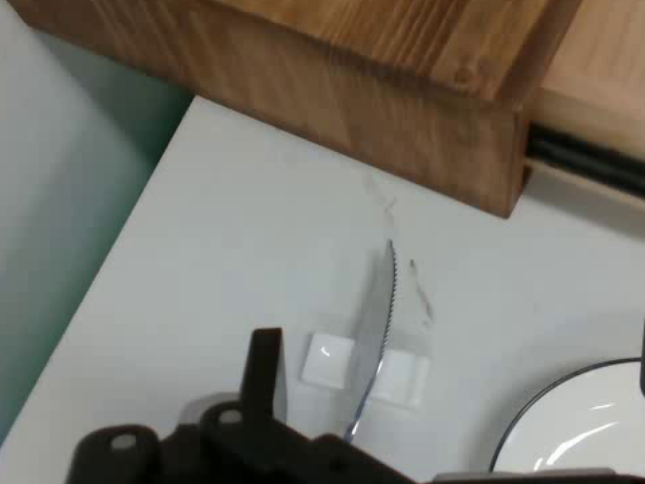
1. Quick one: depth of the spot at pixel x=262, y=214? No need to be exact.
Somewhere near 0.54 m.
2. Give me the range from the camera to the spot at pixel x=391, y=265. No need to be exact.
Estimated at 0.51 m.
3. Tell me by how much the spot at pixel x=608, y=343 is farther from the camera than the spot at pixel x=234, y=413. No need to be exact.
Roughly 0.34 m farther from the camera.
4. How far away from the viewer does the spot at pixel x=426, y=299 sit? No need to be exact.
The spot at pixel x=426, y=299 sits about 0.50 m away.
